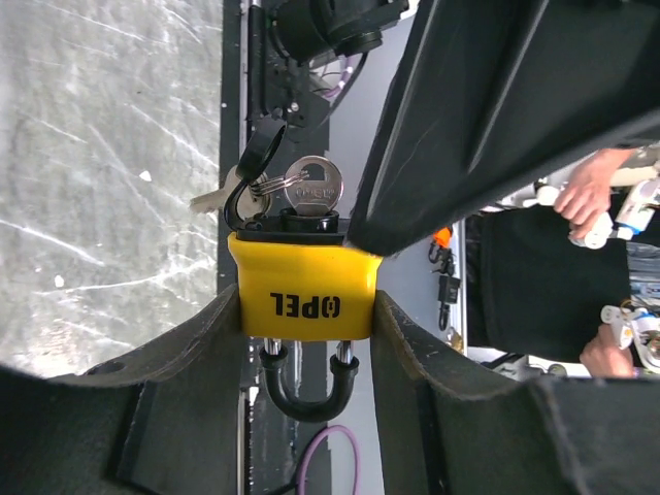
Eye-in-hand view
Input: How much distance lies between the surface at column 437, row 265 and the surface at column 269, row 265, point to point? No need to be exact. Write numbers in words.
Output: Sixty-seven centimetres.
Input: Of the surface at column 437, row 265 and the surface at column 269, row 265, which is a longer way from the camera?
Output: The surface at column 437, row 265.
Input: From the camera's point of view, is the surface at column 376, row 291 or the surface at column 440, row 199 farther away?
Output: The surface at column 376, row 291.
Input: Range to the surface at column 587, row 293? No need to be exact. Write numbers in words.
Output: Eighty-five centimetres.
Input: How far are the surface at column 440, row 199 and the surface at column 302, row 261 from each other? No need to be exact. Write numbers in words.
Output: Four centimetres.
